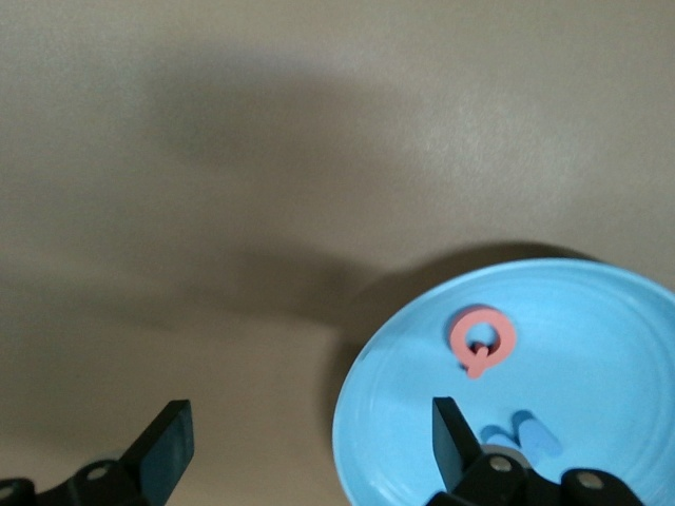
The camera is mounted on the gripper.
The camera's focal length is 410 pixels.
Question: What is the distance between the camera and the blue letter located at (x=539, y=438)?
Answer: approx. 22.0 cm

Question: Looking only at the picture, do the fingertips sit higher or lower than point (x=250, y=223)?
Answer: lower

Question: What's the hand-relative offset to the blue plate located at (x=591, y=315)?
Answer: right 13.7 cm; up 2.4 cm; forward 4.1 cm

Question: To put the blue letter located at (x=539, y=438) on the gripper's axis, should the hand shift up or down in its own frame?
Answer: down

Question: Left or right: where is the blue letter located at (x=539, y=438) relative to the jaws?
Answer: right

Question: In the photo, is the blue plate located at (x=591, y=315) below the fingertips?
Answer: no

